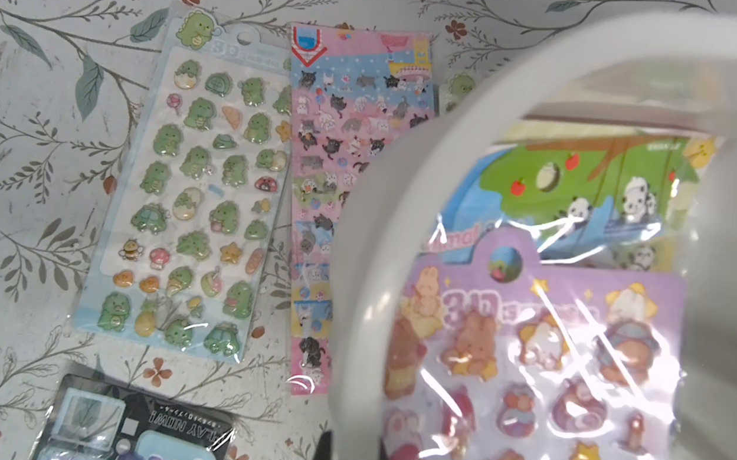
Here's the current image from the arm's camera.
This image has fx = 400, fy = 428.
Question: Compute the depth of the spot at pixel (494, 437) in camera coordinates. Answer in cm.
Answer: 11.6

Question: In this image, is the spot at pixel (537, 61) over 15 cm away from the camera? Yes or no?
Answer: no

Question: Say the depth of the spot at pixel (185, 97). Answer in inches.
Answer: 9.6

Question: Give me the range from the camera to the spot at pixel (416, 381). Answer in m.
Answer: 0.108

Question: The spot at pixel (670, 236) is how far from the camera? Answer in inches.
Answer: 4.9

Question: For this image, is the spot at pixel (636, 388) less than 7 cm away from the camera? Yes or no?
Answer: no

